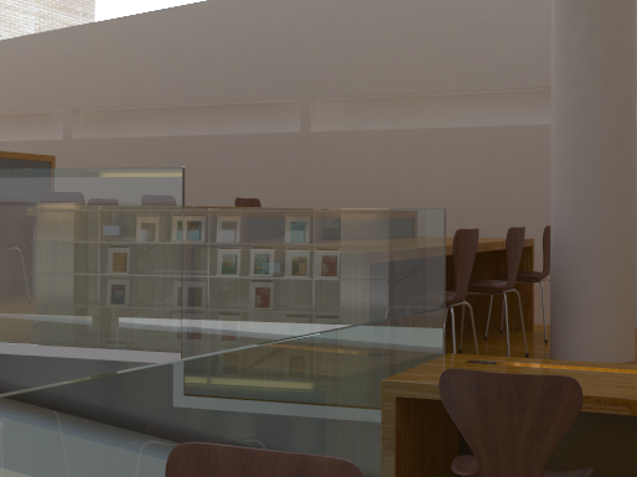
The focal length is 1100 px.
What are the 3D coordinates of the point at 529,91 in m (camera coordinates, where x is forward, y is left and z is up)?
(7.92, -1.50, 1.05)

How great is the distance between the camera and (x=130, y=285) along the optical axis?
15.1 feet

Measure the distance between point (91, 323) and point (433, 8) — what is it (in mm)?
4285

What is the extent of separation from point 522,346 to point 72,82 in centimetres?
469

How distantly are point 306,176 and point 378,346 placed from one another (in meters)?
4.82

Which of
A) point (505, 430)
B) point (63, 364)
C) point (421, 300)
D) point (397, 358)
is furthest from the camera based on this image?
point (63, 364)

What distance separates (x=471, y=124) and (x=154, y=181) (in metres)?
4.03

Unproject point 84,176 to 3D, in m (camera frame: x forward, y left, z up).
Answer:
(4.64, 1.00, 0.26)

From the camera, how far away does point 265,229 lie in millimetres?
4393

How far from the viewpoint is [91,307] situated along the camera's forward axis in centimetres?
465

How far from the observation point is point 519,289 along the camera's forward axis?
7.24 m

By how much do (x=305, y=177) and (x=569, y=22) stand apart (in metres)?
3.04

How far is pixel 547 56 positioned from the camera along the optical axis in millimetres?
7662

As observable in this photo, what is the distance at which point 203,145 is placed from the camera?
8.70 m

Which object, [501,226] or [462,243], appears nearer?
[462,243]

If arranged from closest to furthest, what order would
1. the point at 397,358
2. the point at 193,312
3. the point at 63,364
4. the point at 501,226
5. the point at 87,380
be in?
the point at 87,380 → the point at 397,358 → the point at 193,312 → the point at 63,364 → the point at 501,226

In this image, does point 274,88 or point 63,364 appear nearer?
point 63,364

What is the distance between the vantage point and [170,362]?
8.44 feet

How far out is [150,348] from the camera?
456cm

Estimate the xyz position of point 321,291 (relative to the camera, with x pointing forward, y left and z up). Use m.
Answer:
(4.32, -0.01, -0.21)

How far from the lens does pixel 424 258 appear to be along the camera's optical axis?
13.8 ft

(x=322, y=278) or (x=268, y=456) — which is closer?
(x=268, y=456)

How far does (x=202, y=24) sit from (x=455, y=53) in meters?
2.09
